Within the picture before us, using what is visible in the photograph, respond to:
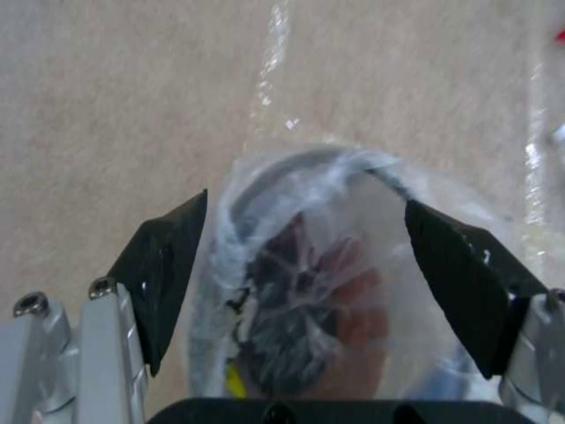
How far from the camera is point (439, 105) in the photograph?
60.4cm

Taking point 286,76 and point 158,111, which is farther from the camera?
point 286,76

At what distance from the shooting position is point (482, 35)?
2.184 ft

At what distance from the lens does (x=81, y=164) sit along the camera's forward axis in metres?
0.442

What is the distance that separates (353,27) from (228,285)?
533 millimetres

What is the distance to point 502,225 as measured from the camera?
58.3 centimetres

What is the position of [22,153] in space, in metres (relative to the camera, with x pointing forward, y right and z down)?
(0.427, -0.392, -0.066)

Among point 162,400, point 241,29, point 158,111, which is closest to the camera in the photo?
point 162,400

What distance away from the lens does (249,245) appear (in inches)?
8.67

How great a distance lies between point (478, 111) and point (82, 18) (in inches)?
30.79

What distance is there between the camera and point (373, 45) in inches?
23.41

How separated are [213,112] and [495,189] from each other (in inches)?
22.82

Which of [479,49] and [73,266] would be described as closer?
[73,266]

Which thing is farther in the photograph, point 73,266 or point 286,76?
point 286,76

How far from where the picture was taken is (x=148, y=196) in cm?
45.5

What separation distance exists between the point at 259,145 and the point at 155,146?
0.172 metres

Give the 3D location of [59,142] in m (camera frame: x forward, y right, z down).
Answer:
(0.441, -0.346, -0.082)

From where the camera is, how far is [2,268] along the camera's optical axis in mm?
398

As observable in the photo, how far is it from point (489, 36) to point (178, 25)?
2.275 ft

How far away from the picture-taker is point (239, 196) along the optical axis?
22.3cm

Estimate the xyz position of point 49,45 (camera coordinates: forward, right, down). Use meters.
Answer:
(0.461, -0.379, -0.203)

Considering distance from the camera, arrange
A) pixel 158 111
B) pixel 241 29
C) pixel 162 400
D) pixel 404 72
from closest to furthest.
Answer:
pixel 162 400 → pixel 158 111 → pixel 241 29 → pixel 404 72

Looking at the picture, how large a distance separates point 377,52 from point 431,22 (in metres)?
0.161
